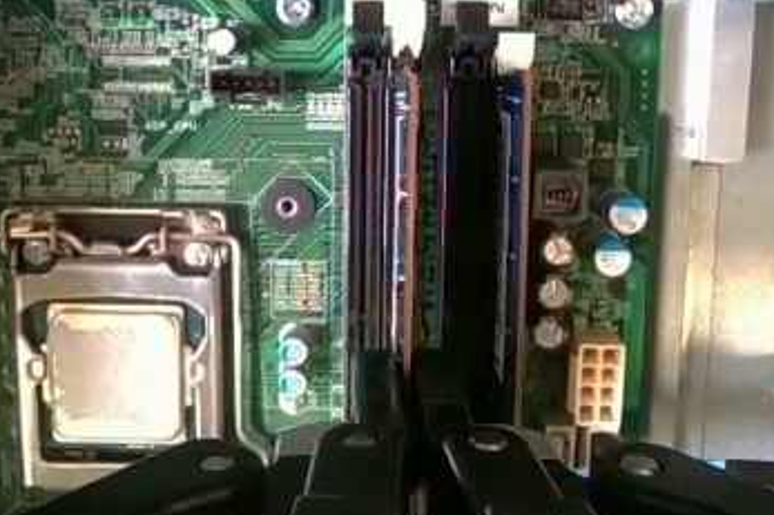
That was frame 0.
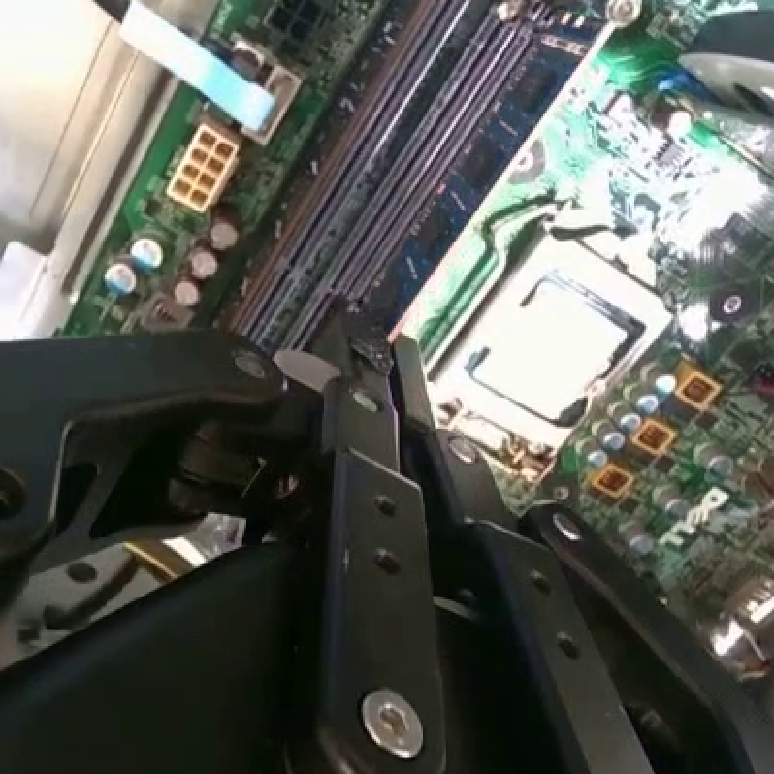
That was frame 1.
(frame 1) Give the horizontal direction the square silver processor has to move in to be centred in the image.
left
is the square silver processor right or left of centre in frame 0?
left
